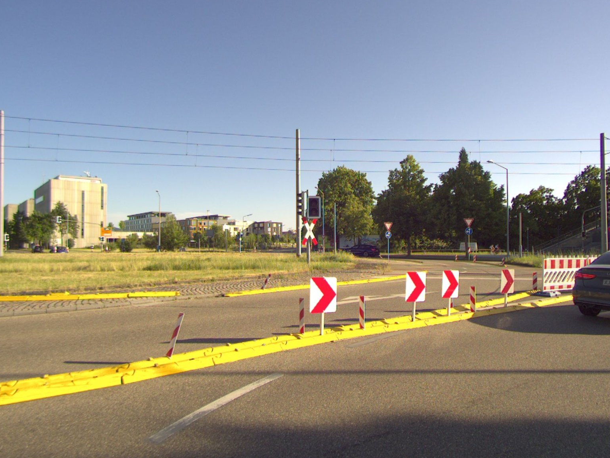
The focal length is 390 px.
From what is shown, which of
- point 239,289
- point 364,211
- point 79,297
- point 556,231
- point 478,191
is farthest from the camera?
point 556,231

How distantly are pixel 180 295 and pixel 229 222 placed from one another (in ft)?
120

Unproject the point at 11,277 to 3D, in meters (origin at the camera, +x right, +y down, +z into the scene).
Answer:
(-9.14, 1.44, 12.26)

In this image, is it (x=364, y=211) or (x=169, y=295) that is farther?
(x=364, y=211)

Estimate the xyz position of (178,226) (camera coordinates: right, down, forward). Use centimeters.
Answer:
(-2487, -51, 7707)

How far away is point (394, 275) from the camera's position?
48.8ft

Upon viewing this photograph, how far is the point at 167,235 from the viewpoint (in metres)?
77.0

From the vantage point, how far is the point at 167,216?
7592 cm

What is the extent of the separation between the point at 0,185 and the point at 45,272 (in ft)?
42.5

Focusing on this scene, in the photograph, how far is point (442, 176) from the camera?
47458mm

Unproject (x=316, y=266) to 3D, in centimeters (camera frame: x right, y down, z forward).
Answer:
(51, 152, 1671)

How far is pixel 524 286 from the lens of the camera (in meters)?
12.3

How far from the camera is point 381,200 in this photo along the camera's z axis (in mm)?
51342

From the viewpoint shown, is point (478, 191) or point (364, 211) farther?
point (364, 211)

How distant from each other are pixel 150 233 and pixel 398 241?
47.3 meters

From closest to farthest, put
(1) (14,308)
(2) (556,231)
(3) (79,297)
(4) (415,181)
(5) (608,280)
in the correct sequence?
(5) (608,280) → (1) (14,308) → (3) (79,297) → (4) (415,181) → (2) (556,231)

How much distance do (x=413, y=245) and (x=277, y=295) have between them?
67671mm

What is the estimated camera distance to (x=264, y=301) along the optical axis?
9.01 meters

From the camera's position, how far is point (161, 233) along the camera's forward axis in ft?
250

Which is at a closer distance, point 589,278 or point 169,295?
point 589,278

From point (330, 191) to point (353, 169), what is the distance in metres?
6.38

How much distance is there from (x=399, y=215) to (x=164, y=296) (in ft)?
145

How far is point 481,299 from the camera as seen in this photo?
9.10 m
